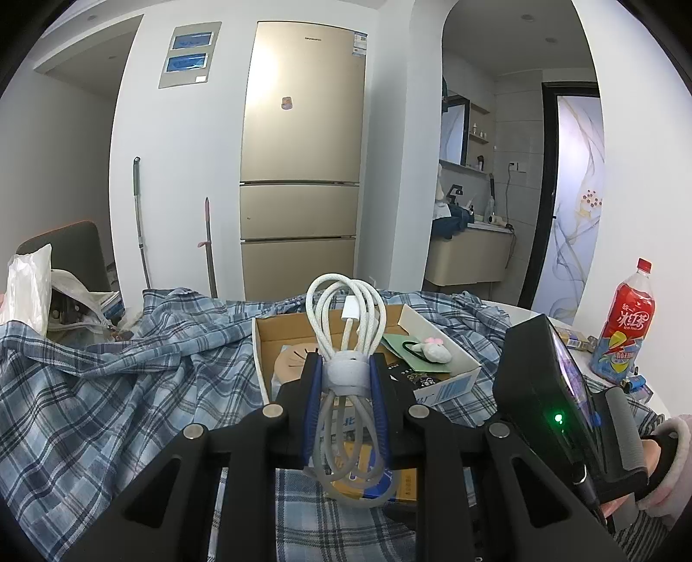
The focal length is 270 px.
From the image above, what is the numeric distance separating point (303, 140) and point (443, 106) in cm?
98.9

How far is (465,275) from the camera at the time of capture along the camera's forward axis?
5.414 ft

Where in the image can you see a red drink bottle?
[627, 328]

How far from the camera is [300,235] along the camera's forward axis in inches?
44.72

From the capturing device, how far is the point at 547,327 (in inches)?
4.18

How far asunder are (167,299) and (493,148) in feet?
8.238

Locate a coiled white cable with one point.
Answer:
(346, 311)

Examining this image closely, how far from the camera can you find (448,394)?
0.879 feet

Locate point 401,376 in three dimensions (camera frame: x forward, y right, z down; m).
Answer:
(0.283, 0.062, 0.095)

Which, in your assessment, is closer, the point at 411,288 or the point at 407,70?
the point at 407,70

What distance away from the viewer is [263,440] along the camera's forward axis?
2.45 inches

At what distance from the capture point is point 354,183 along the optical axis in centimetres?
112.1

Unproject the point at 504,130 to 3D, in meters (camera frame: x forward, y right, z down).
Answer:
(1.691, 1.378, -1.406)

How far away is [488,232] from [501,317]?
138.6 centimetres

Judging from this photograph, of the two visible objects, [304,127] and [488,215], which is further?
[488,215]

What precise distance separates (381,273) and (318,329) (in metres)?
1.451

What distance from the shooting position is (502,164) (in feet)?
5.926

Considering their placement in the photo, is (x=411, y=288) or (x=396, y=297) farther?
(x=411, y=288)

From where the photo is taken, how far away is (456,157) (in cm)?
182.4
